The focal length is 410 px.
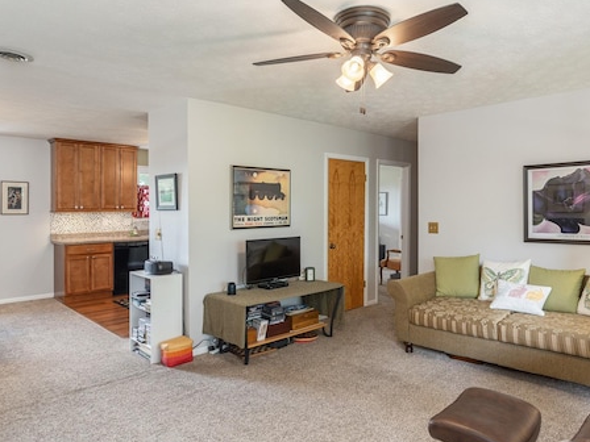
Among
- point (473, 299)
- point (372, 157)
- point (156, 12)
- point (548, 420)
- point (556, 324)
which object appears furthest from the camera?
point (372, 157)

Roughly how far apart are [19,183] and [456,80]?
6.29 m

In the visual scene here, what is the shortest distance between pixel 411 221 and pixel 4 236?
19.9ft

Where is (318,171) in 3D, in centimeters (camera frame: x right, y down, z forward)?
(30, -62, 512)

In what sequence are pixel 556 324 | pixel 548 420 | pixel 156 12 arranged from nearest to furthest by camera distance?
pixel 156 12 → pixel 548 420 → pixel 556 324

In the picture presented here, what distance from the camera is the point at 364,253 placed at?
5.75 meters

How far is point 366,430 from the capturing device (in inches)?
103

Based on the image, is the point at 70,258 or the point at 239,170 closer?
the point at 239,170

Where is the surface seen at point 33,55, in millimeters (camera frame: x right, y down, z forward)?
(-1751, -1119, 2930)

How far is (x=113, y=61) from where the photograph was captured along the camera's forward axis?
3.00 m

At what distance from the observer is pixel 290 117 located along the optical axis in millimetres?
4794

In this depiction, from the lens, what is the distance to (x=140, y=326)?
414 cm

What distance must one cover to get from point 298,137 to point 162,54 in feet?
7.40

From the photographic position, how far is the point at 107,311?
19.1ft

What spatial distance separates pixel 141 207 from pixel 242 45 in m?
5.55

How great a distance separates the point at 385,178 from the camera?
8.89m

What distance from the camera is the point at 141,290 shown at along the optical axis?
4.25 metres

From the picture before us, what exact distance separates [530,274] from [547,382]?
97 cm

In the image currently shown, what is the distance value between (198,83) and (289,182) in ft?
5.43

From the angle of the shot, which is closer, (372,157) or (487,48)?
(487,48)

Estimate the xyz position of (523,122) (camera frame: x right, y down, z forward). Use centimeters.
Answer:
(225, -97, 388)

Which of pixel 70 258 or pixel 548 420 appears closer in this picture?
pixel 548 420

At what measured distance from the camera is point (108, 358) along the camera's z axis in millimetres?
4067
